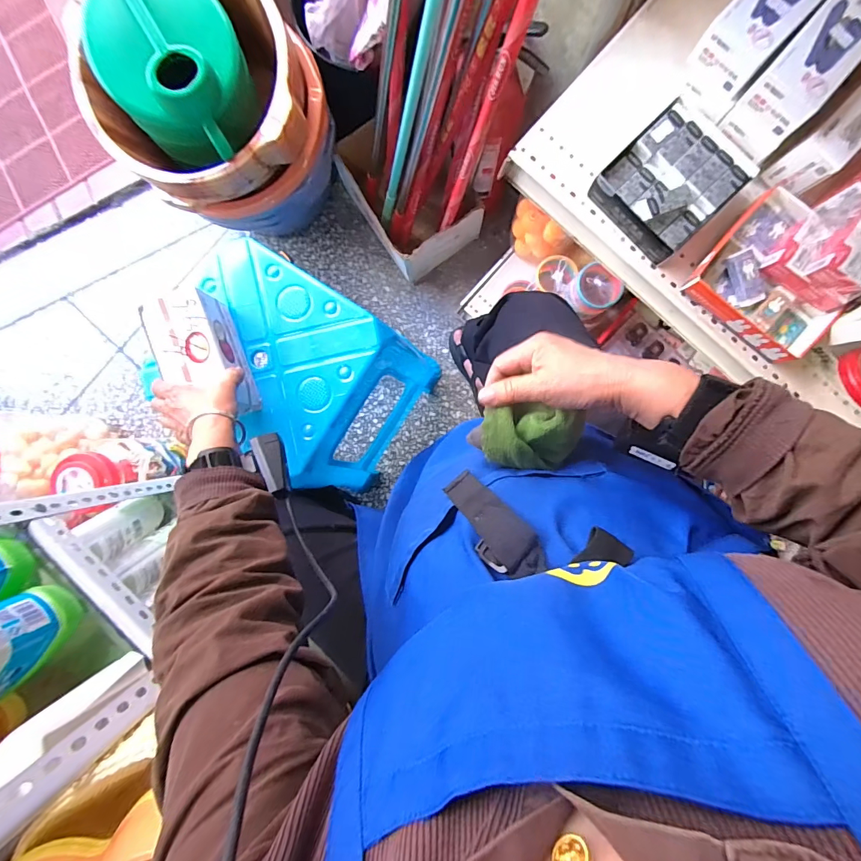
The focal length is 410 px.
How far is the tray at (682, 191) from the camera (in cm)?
43.0
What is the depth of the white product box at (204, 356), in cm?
54.6
